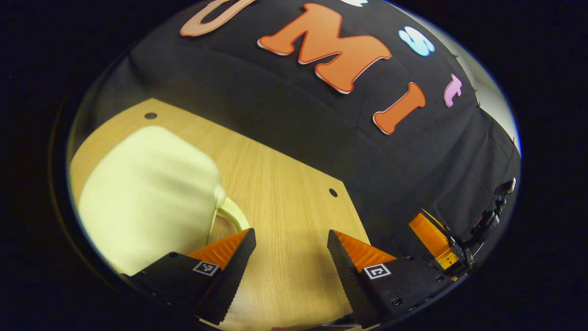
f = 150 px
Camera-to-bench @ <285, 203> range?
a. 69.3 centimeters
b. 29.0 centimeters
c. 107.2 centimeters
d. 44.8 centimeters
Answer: d
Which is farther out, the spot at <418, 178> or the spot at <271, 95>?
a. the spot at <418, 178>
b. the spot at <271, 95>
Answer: a
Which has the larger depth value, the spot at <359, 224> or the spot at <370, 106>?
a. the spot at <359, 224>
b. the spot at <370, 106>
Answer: a
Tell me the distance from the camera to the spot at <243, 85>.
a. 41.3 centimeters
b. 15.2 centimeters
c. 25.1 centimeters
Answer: a
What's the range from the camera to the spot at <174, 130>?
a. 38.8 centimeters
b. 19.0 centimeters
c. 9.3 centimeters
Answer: a
